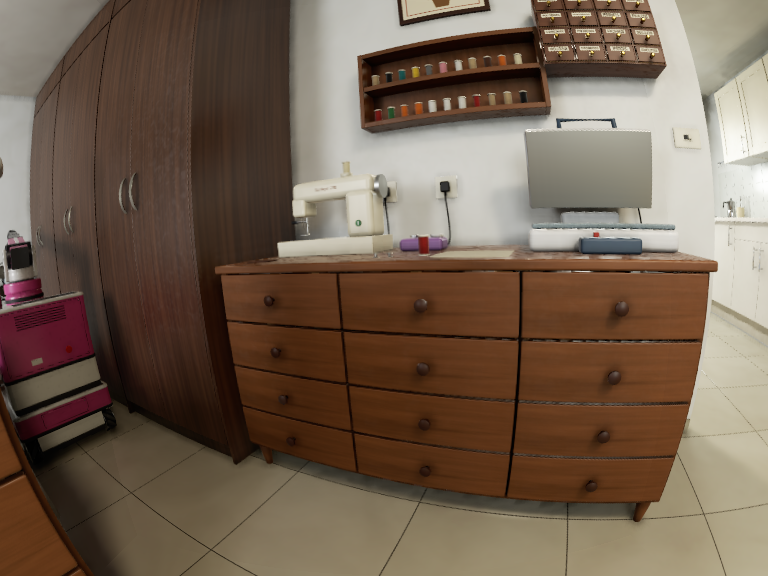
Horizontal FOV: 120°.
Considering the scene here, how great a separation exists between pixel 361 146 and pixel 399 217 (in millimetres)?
340

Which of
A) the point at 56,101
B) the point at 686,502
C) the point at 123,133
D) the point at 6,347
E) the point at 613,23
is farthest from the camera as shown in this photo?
the point at 56,101

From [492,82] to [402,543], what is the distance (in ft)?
5.058

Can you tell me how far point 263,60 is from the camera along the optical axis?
130.6 centimetres

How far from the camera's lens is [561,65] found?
96.5 cm

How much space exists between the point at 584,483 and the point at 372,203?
3.409 feet

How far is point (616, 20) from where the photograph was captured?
2.699 feet

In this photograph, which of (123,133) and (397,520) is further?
(123,133)

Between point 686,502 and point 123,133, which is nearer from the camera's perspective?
point 686,502

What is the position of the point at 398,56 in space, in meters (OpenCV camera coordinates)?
(0.057, -0.911, 1.240)

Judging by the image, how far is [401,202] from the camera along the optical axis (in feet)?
4.579

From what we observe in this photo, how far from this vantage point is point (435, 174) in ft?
4.341

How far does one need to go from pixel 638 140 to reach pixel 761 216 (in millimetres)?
3056

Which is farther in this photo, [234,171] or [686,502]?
[234,171]

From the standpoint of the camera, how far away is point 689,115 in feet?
2.920

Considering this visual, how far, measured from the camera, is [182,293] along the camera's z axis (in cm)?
115.5

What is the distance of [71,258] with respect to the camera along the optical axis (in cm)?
162.1

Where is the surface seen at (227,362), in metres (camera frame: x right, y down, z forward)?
(-0.566, 0.269, 1.221)

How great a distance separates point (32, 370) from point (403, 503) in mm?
1575

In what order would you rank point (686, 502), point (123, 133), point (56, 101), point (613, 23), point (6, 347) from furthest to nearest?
point (56, 101) > point (123, 133) > point (6, 347) > point (613, 23) > point (686, 502)

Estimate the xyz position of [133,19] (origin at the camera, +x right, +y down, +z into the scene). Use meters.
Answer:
(-1.202, -1.288, 1.120)

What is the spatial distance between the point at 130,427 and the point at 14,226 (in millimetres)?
2245

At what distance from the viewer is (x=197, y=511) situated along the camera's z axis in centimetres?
93.4
